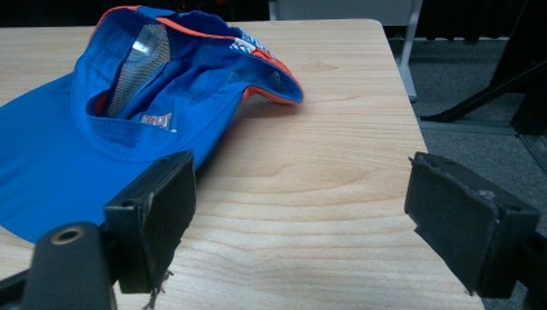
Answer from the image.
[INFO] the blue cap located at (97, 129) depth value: 19.9 cm
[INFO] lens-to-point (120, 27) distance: 26.3 cm
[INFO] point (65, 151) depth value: 20.6 cm
